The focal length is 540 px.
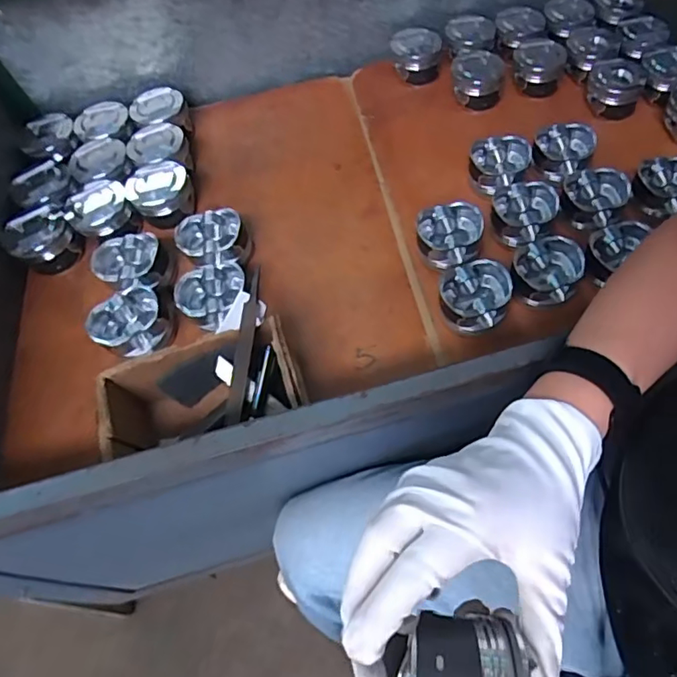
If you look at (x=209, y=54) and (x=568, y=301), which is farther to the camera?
(x=209, y=54)

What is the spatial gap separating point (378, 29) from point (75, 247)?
0.57 metres

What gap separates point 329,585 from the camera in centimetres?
52.8

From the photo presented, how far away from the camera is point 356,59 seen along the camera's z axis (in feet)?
2.90

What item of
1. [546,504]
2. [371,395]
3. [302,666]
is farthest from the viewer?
[302,666]

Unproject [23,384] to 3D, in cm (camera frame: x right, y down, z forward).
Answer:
(-36.9, 5.1, 71.3)

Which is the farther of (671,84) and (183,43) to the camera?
(183,43)

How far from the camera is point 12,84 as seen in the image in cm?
86.1

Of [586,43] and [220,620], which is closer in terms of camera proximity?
[586,43]

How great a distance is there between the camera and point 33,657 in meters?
1.05

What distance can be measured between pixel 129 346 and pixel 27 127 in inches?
17.68

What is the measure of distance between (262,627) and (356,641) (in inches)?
32.67

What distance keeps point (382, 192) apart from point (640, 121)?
43.7cm

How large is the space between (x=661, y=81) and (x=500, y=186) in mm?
332

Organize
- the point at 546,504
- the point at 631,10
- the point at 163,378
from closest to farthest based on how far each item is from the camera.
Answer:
the point at 546,504, the point at 163,378, the point at 631,10

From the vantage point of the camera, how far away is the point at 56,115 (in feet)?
2.92

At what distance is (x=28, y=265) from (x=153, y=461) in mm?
511

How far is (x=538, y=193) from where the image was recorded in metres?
0.67

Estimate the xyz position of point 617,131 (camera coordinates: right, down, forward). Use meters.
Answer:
(0.453, -0.336, 0.791)

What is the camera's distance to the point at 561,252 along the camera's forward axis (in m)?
0.63

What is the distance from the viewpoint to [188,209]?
2.622 feet

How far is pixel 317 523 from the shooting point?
52.7cm

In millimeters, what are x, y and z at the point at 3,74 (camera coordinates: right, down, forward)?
(-481, -392, 848)
